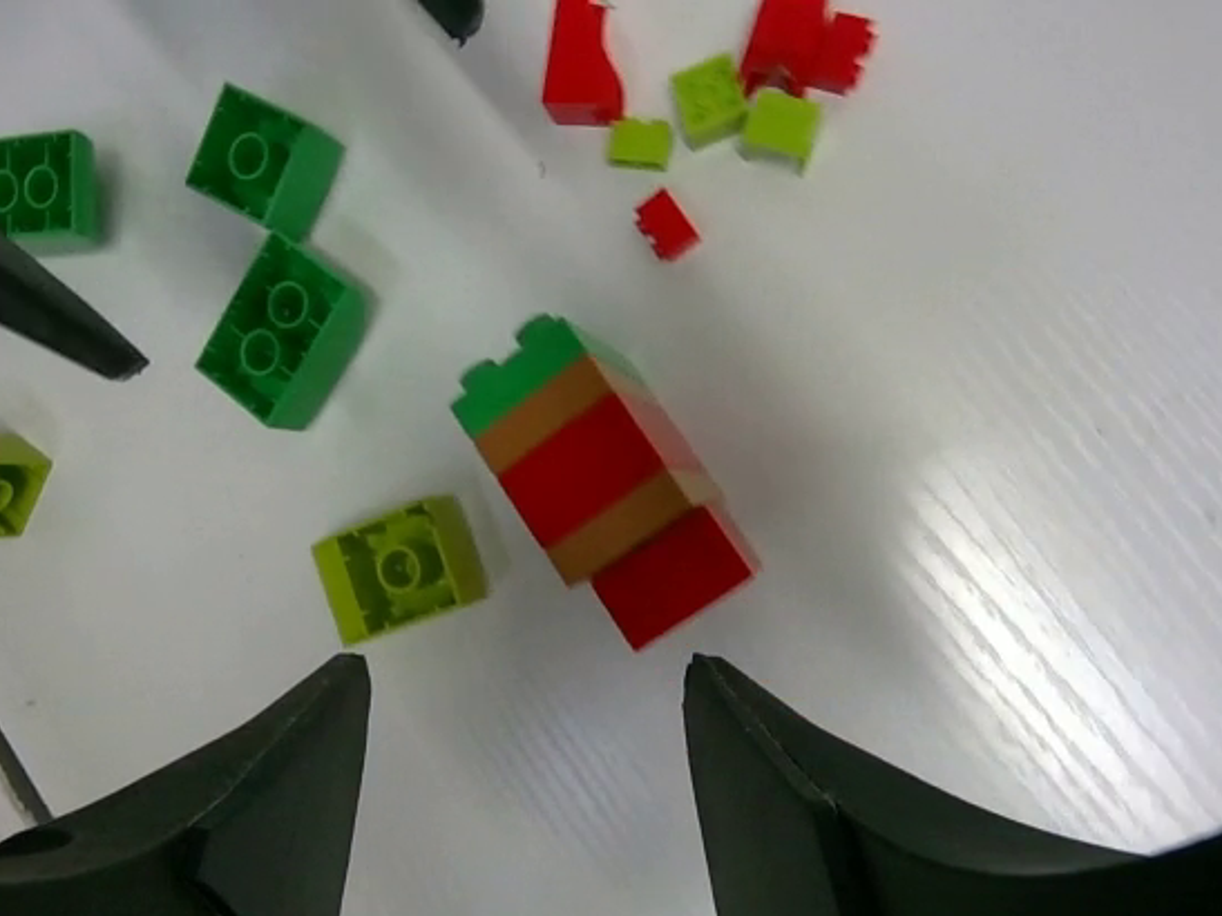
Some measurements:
### From this view, does the green brick near x=394, y=570 appear wider than 2 cm?
Yes.

### which way would the green brick near x=394, y=570 have to go, left or right, to be in the middle of the frame horizontally?
Right.

